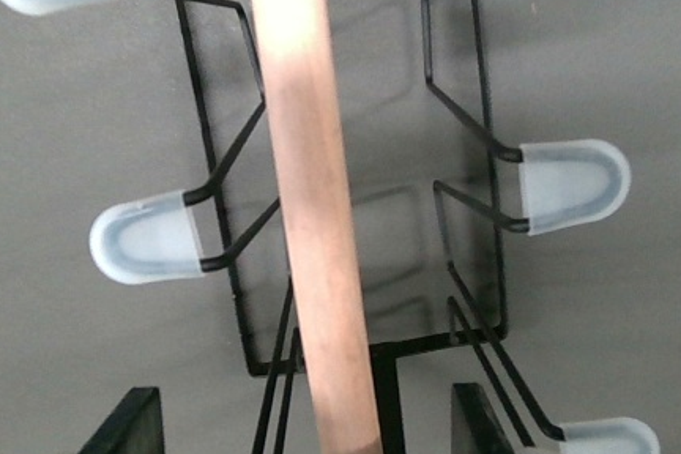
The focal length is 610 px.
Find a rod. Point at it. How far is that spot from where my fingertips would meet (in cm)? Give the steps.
Where the fingertips would meet: at (308, 434), depth ~ 16.4 cm
Rod: at (312, 182), depth ~ 11.3 cm
Ahead = object depth - fingertip depth = 11.3 - 16.4 = -5.1 cm
Right of the fingertips ~ 0.4 cm
Down from the fingertips ~ -6.6 cm
Distance = sqrt(ahead**2 + right**2 + down**2) = sqrt((-5.1)**2 + 0.4**2 + (-6.6)**2) = 8.4 cm
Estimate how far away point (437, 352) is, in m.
0.31
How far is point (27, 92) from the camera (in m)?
0.28
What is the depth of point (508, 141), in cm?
28.6
